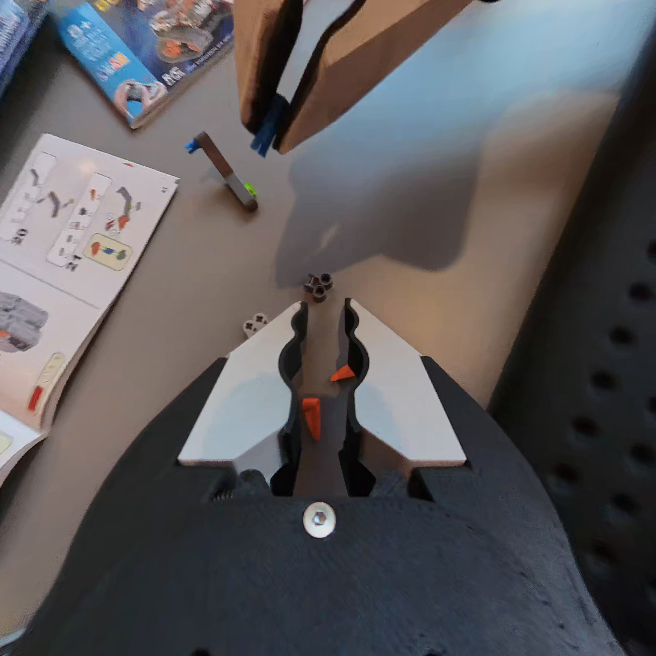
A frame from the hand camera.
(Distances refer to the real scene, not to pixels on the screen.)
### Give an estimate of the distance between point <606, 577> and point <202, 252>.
~25.6 cm

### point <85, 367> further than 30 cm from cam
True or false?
False

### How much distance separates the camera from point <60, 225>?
~19.6 cm

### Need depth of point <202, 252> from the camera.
~18.0 cm

